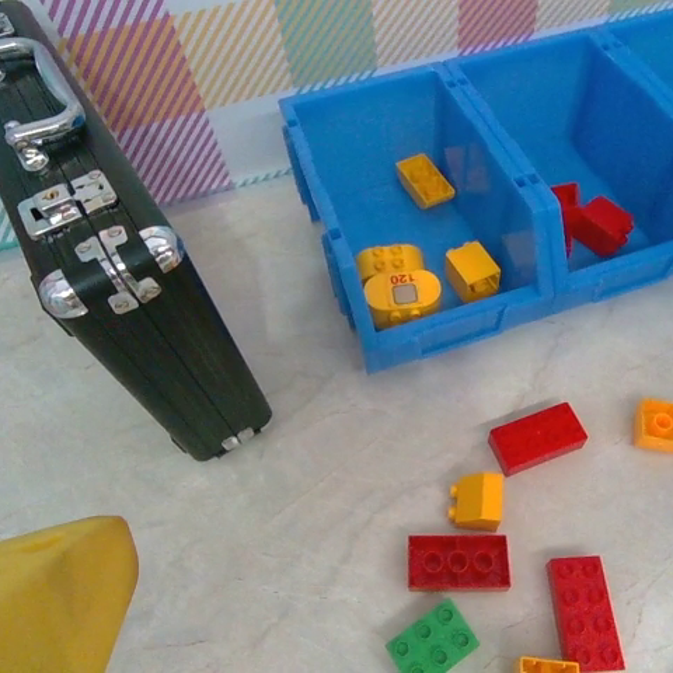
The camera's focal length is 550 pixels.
Input: Of the two objects the green brick at (438, 641) and the black case at (114, 276), which is at the smaller distance from the gripper's fingertips?
Output: The black case.
Input: Down or up in the image: which way moves the gripper toward the long red plastic building brick at (585, 620)?
Output: Down.
Input: When the green brick at (438, 641) is moved to the long red plastic building brick at (585, 620), does it go right or left in the photo?
Output: Right.
